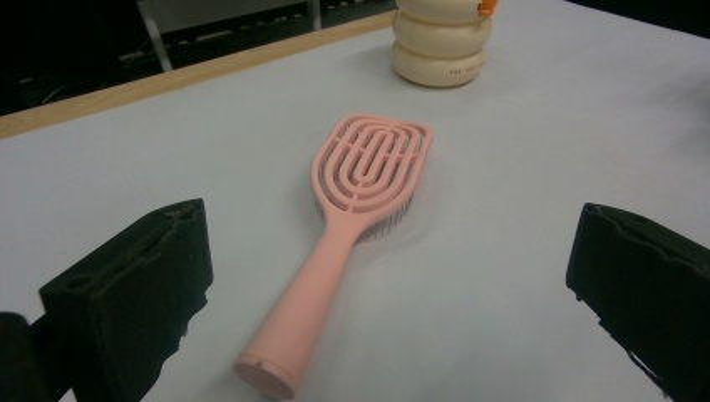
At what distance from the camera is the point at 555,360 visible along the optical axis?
18.9 centimetres

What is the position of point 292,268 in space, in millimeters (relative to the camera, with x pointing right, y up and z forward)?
(-40, -43, 232)

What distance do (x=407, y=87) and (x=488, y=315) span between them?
267 millimetres

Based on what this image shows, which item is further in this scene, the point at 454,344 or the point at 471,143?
the point at 471,143

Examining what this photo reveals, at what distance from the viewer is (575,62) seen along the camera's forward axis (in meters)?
0.433

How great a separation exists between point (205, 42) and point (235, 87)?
171.6 cm

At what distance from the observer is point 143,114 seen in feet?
1.186

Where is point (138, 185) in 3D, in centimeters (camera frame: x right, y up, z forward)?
(-17.2, 1.3, 28.8)

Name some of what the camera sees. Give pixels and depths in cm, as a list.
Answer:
- pink hairbrush [349, 226]: 22.4 cm
- cream ringed container [441, 42]: 35.3 cm

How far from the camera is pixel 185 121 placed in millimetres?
353

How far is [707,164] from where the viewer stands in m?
0.299

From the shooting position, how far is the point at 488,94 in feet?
1.258

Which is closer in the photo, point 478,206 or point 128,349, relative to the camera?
point 128,349

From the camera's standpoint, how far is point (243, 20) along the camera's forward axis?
1.864 metres

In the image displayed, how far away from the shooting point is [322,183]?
24.4cm

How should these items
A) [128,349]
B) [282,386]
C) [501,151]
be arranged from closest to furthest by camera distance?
[128,349]
[282,386]
[501,151]

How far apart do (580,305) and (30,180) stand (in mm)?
410

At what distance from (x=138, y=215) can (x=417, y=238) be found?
0.203 metres
